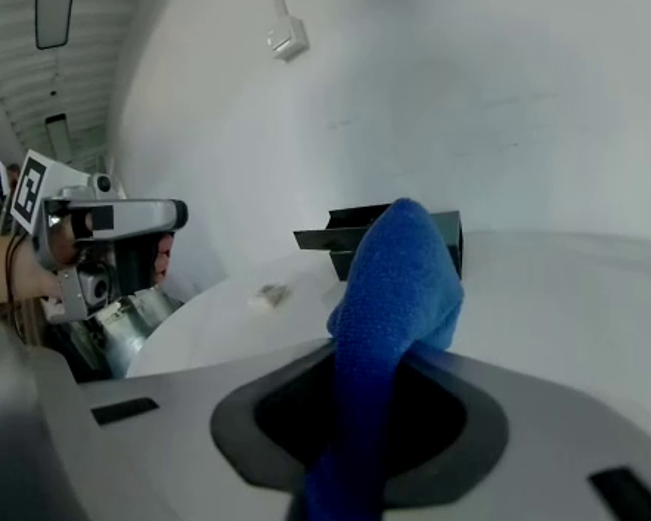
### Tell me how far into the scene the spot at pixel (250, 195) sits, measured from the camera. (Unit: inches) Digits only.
31.8

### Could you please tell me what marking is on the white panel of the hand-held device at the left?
A black-and-white square marker pattern

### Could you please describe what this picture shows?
A gripper camera view shows a blue cloth held up over a white surface, with a dark box behind it, a pale wall in the background and another hand-held device at the left.

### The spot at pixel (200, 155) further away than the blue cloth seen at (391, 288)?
yes

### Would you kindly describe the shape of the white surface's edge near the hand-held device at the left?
The edge looks curved in this view.

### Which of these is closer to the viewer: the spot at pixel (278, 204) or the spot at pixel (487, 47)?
spot at pixel (487, 47)

